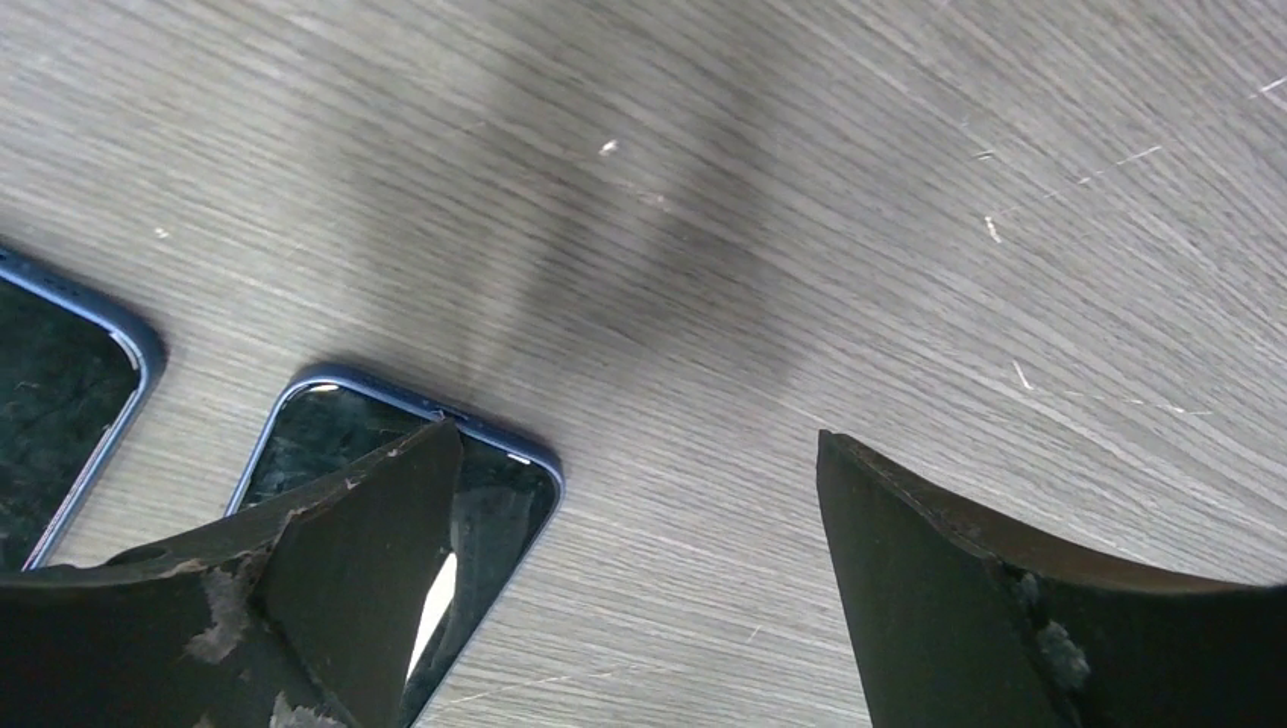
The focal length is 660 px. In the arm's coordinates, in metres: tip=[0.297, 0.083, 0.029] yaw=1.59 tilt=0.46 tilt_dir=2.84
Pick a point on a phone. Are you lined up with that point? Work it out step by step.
Phone: pixel (82, 352)
Where the gripper would land: (623, 400)
Gap right in the image ≈ -0.112 m
Gap up in the image ≈ 0.024 m
Image right, in the arm's axes = (cos(yaw), sin(yaw)) = (cos(1.59), sin(1.59)) = (-0.019, 1.000)
Image up, in the arm's axes = (-sin(yaw), cos(yaw)) = (-1.000, -0.019)
Move = gap right * image right + gap up * image up = -0.112 * (-0.019, 1.000) + 0.024 * (-1.000, -0.019) = (-0.022, -0.112) m
Target = tip + move = (0.297, 0.083) + (-0.022, -0.112) = (0.275, -0.029) m
Length of the move = sqrt((-0.022)^2 + (-0.112)^2) = 0.114 m
Lined up (within 0.02 m)? 0.114 >= 0.02, so no
